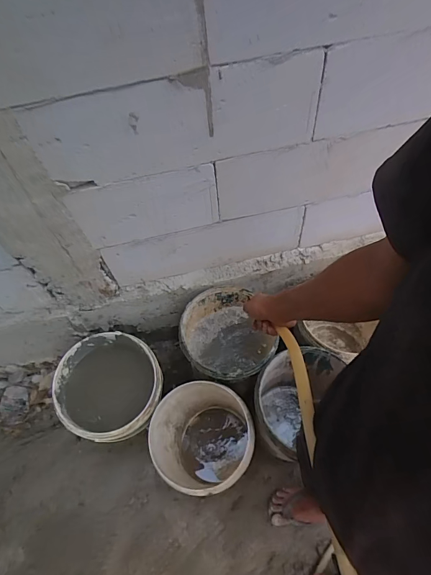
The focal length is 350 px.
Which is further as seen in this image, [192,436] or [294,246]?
[192,436]

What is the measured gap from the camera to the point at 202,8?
1.849 feet

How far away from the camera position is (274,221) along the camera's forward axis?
100.7 centimetres

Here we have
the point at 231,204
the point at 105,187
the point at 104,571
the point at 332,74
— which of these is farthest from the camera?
the point at 104,571

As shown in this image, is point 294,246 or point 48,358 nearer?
point 294,246

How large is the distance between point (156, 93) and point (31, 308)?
30.02 inches

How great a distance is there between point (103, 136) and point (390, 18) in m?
0.571

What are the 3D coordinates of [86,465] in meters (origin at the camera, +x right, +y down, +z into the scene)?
(-0.451, 0.623, 1.235)

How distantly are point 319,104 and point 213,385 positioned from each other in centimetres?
80.4

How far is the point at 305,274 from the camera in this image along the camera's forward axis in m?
1.212

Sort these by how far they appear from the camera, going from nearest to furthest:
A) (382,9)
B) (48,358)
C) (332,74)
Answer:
(382,9) < (332,74) < (48,358)

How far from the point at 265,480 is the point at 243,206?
907 mm

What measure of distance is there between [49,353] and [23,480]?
43.5cm

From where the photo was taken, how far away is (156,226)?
0.928 m

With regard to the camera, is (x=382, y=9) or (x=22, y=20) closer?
(x=22, y=20)

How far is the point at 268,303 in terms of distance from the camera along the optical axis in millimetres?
629

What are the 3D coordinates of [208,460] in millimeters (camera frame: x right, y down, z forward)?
(-23, 605, 1233)

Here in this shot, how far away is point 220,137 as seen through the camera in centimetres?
75.7

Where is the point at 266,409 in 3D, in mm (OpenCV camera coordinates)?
(187, 445, 1284)

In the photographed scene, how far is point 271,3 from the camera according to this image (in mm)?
647

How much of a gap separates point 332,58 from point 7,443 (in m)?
1.528

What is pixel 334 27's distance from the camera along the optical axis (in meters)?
0.633

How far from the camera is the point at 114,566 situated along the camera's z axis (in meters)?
1.095
